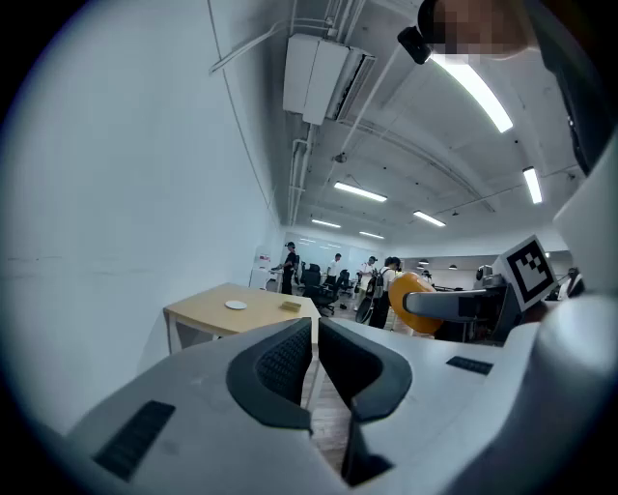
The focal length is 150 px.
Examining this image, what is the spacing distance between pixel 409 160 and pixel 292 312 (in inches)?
131.55

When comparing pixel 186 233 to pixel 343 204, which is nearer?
pixel 186 233

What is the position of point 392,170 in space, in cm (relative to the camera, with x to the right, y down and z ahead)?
(184.2, -174.1, 282.5)

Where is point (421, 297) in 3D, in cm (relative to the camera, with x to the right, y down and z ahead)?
(11.2, 5.0, 12.3)

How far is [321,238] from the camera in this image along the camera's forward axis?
506.7cm

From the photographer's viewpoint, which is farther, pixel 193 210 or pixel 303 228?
pixel 303 228

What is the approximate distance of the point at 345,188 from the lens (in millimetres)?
2686

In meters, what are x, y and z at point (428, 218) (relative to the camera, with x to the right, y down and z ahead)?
(2.861, -0.722, 2.965)

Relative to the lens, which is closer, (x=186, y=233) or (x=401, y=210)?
(x=186, y=233)

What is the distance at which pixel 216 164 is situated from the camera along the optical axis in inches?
31.92

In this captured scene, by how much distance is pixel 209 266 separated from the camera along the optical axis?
1044 millimetres

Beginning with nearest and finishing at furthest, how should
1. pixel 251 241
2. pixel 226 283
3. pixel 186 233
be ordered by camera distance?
pixel 186 233 < pixel 226 283 < pixel 251 241

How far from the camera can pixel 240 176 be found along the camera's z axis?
124.9 cm

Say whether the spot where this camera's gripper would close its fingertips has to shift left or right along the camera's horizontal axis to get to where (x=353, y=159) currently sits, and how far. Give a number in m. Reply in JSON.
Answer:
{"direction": "right", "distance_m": 0.923}

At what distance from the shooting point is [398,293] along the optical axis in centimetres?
17.1

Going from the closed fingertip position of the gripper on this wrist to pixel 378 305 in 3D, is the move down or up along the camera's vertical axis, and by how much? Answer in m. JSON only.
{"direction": "down", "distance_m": 0.785}

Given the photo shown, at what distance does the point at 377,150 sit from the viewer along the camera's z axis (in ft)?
7.78

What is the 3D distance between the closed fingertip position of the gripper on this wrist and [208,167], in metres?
1.06

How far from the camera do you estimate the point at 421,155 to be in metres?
1.89

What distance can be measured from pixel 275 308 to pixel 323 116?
77.49 inches

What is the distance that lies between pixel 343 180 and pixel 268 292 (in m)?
3.52

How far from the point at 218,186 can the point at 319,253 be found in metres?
4.25

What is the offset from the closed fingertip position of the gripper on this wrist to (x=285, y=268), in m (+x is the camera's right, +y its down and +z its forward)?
(-0.676, 0.488, 3.629)

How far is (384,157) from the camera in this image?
8.188 ft

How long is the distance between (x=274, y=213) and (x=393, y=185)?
3174 millimetres

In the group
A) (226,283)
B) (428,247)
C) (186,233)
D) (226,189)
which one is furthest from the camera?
(428,247)

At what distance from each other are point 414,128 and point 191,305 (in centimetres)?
306.6
